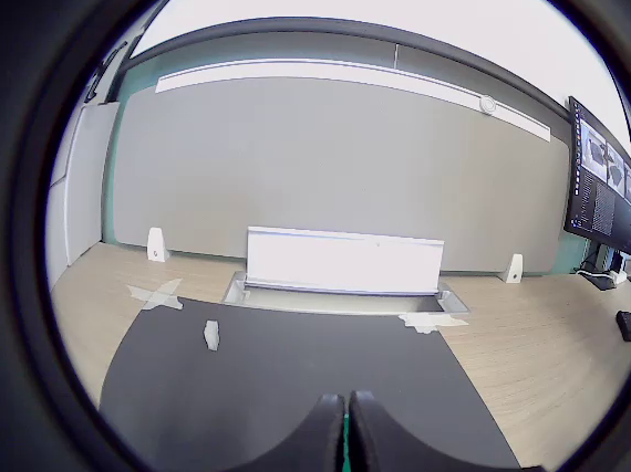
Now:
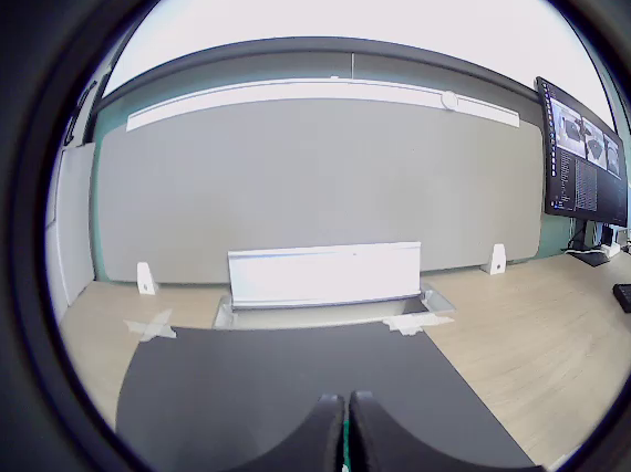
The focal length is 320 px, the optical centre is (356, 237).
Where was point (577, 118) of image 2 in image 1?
[602, 143]
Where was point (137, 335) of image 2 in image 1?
[140, 302]
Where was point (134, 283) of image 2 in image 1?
[144, 248]
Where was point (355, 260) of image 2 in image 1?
[378, 250]
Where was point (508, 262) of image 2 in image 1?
[524, 273]
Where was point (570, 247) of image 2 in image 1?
[582, 267]
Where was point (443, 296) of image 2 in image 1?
[459, 298]
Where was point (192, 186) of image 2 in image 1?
[218, 155]
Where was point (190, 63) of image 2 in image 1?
[230, 34]
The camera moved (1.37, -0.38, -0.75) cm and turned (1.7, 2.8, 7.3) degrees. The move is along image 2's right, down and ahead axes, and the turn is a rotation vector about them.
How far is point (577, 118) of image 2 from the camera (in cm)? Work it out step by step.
Same point in image 1: (602, 143)
Lens distortion: too large to triangulate
Estimated depth: about 52.3 cm
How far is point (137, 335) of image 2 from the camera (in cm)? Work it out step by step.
Same point in image 1: (140, 302)
Lens distortion: too large to triangulate
Estimated depth: about 29.2 cm
